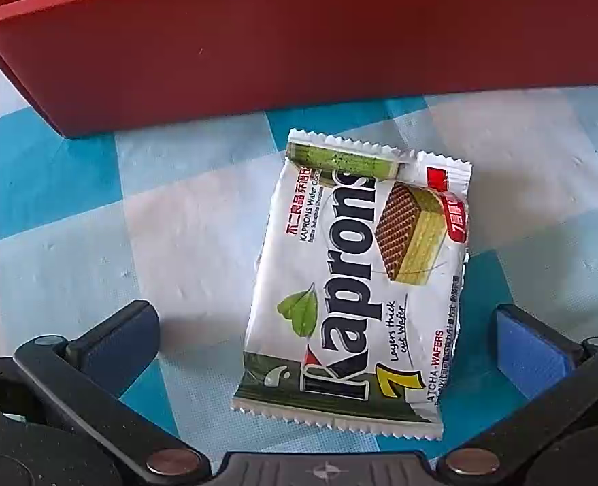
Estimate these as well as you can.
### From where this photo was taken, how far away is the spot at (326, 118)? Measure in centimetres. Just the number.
17.4

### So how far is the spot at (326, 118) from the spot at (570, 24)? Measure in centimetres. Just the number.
9.1

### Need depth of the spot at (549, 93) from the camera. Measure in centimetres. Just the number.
17.2

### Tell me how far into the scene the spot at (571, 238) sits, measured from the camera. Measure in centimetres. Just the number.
15.5

